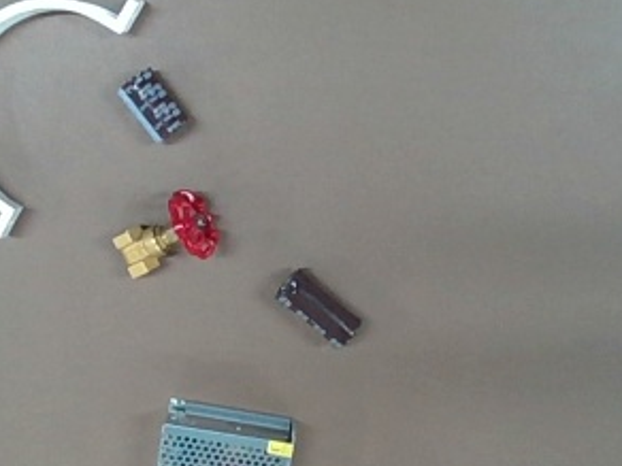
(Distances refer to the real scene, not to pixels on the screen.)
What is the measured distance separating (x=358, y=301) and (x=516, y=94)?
7.41 inches

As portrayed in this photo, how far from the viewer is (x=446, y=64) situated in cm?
60.9

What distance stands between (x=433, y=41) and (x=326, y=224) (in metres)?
0.151

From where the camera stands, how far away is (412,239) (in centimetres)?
62.7

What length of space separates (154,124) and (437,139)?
205 mm

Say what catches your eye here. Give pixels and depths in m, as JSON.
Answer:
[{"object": "capacitor", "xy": [320, 309], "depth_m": 0.607}]

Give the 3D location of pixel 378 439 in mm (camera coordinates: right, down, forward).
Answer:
(52, 163, 648)

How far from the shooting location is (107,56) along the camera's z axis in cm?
59.9

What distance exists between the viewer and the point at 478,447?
0.652 m

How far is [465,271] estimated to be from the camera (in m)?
0.631

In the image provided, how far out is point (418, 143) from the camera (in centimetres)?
61.7

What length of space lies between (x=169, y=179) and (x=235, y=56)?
0.334 feet

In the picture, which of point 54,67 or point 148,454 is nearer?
point 54,67

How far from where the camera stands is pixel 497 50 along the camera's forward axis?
1.999 feet

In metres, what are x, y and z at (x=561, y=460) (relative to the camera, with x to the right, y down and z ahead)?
(0.196, 0.180, 0.655)

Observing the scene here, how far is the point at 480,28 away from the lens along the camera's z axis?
0.607 m
